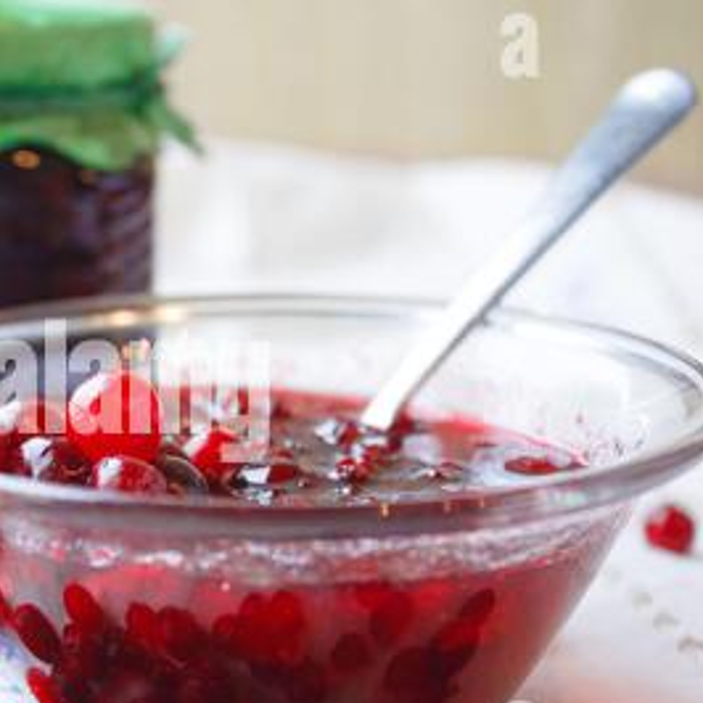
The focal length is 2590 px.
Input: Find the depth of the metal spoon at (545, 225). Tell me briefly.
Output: The depth is 447 millimetres.
